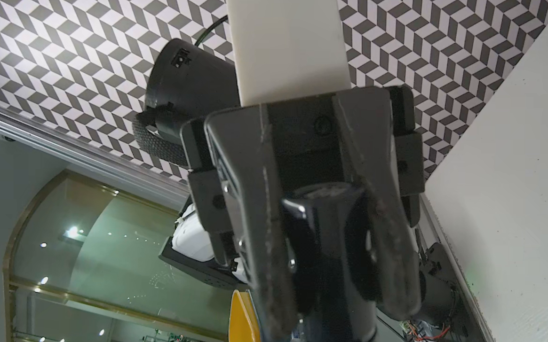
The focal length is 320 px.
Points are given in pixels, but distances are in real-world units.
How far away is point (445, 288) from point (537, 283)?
4.57 inches

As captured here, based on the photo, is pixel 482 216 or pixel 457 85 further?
pixel 457 85

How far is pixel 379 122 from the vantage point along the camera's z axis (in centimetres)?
10.8

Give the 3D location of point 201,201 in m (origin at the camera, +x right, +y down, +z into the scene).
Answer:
(-0.031, 0.014, 0.147)

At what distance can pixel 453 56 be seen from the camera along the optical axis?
0.525 metres

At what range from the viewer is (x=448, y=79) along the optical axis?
21.43 inches

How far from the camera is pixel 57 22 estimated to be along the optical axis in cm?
57.4

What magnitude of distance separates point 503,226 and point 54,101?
76.8 centimetres

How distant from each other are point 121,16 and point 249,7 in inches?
20.55

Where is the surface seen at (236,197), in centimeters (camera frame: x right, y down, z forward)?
(-1.1, 0.9, 10.5)

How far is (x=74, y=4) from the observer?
55.8 centimetres

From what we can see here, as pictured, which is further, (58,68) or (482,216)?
(58,68)

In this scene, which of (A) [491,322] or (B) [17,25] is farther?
(B) [17,25]

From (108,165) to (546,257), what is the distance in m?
0.740

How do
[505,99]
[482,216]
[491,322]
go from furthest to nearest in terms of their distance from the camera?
[505,99], [482,216], [491,322]

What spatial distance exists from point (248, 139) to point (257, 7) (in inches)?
1.92

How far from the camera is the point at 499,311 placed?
1.074 feet

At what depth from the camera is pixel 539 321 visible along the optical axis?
0.282 metres

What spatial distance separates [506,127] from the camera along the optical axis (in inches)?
17.06

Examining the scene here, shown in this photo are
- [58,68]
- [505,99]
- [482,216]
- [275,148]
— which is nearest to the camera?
[275,148]

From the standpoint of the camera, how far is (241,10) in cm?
12.4

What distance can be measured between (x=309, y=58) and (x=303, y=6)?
0.058ft

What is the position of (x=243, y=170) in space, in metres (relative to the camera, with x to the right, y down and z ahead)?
(-0.008, 0.000, 0.102)
